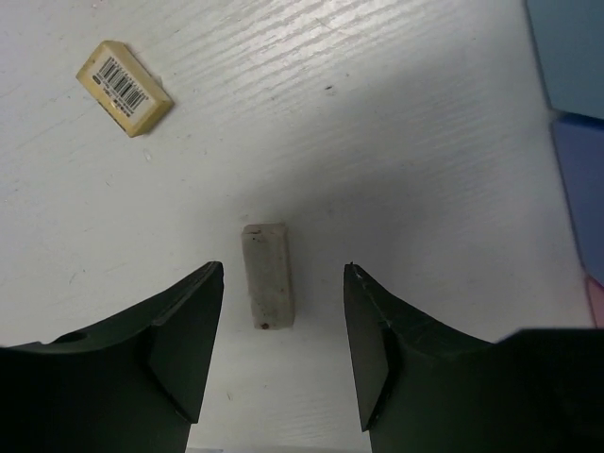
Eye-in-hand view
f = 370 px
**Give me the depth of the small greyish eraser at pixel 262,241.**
About 17.2cm from the camera.

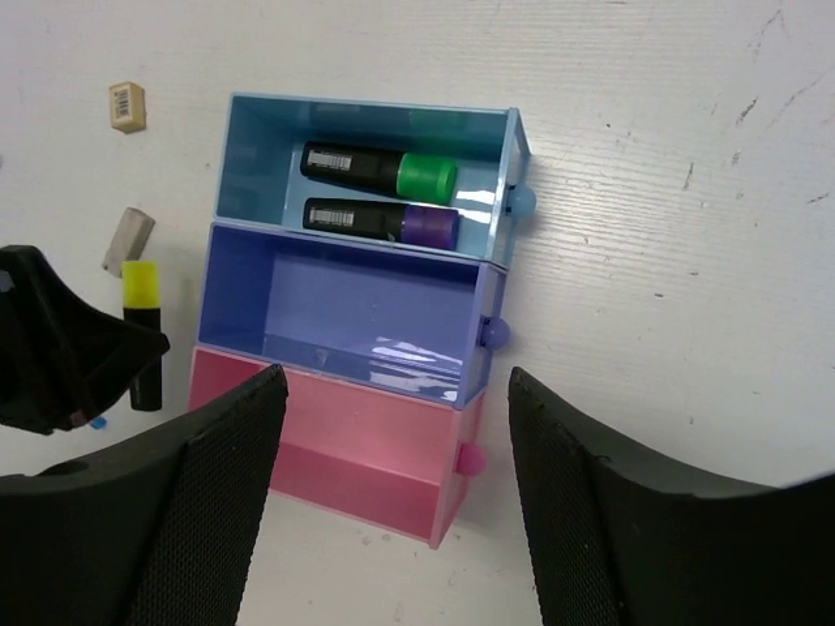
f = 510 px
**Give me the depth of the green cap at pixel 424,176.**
About 31.0cm from the camera.

